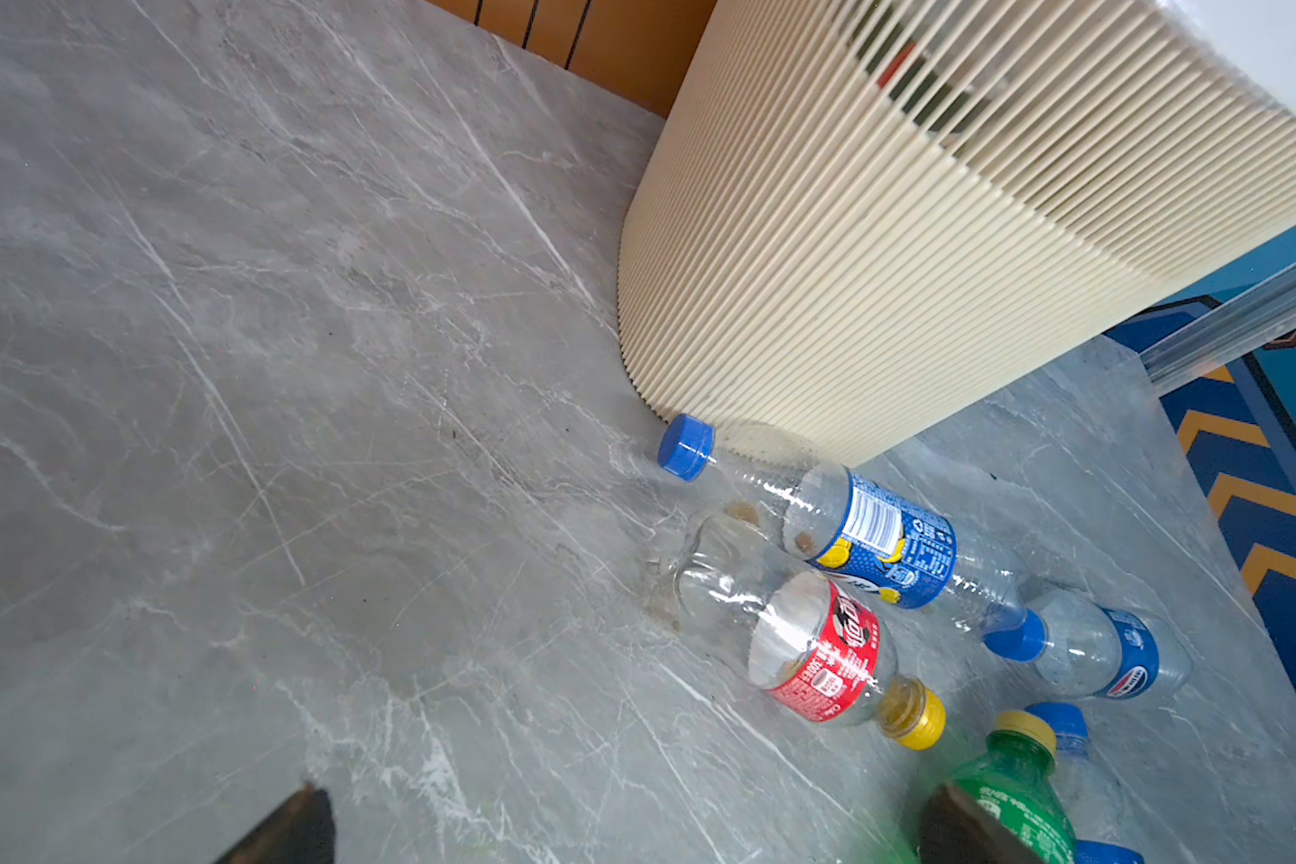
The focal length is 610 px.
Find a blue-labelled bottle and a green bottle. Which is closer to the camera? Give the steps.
Blue-labelled bottle: at (1097, 653), depth ~ 36.9 cm
Green bottle: at (1006, 778), depth ~ 30.4 cm
Depths: 30.4 < 36.9
Closer to the camera: green bottle
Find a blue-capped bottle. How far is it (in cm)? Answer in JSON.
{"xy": [920, 558], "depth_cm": 33.3}
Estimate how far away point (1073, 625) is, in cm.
37.2
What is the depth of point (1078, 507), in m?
0.537
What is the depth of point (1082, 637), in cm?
37.1
